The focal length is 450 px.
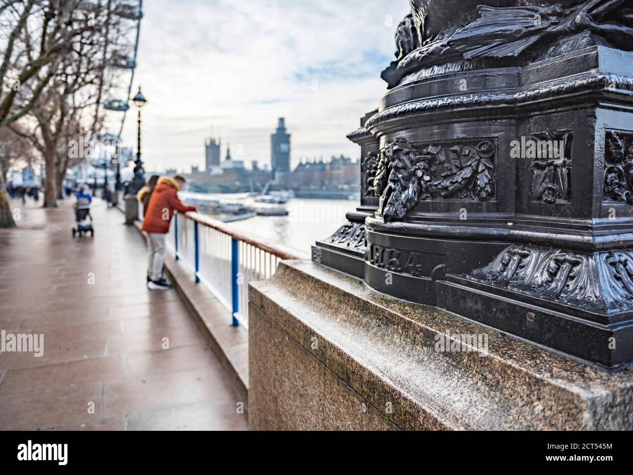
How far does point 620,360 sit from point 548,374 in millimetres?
226

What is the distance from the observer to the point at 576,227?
1558mm

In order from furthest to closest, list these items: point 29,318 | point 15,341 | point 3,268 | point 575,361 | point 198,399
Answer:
1. point 3,268
2. point 29,318
3. point 15,341
4. point 198,399
5. point 575,361

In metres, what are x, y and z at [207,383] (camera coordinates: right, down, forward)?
(-0.94, 1.26, 3.92)

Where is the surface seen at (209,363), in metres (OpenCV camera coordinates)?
(-1.03, 1.21, 4.36)

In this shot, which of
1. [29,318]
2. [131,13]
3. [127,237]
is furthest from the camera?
[131,13]

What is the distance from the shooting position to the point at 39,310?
5.98 m

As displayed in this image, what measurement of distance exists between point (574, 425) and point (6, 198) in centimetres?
2080

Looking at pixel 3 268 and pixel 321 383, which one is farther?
pixel 3 268

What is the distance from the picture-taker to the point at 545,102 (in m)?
1.63

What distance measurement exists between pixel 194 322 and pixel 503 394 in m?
4.84

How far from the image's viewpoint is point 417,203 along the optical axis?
2.00 metres

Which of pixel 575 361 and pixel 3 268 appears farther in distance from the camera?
pixel 3 268

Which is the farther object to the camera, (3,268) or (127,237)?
(127,237)

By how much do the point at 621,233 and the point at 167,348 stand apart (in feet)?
14.0

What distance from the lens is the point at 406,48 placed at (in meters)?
2.34

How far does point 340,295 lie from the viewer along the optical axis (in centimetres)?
231

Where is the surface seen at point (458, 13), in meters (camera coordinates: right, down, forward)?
(0.63, -0.99, 2.02)

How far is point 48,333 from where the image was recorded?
16.6 feet

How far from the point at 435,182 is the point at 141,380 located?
317cm

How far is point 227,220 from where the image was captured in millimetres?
67832

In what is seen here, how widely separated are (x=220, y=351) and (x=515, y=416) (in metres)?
3.44
